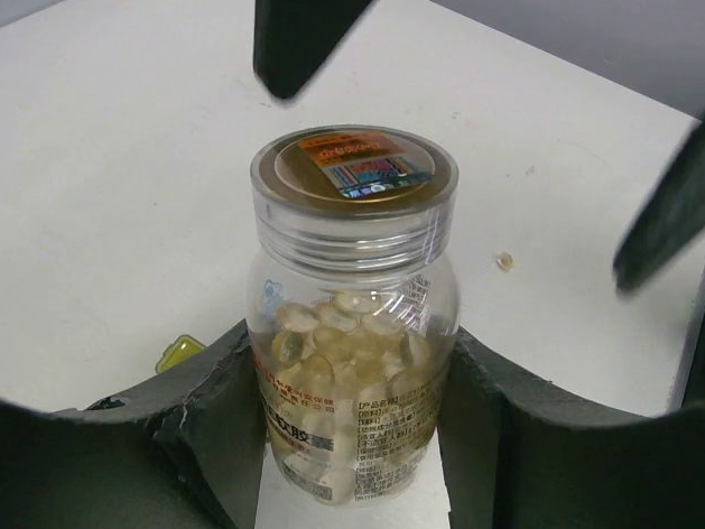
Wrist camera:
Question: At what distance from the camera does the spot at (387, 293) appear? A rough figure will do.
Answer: Somewhere near 3 inches.

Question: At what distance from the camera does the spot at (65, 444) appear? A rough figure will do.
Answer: Somewhere near 2 inches.

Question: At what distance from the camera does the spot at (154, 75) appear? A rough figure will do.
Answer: Somewhere near 17 inches.

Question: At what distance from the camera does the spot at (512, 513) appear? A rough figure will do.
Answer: Somewhere near 3 inches.

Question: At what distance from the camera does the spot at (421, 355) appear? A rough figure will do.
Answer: Somewhere near 4 inches.

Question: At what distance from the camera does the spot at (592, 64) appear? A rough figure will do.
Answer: Somewhere near 21 inches.

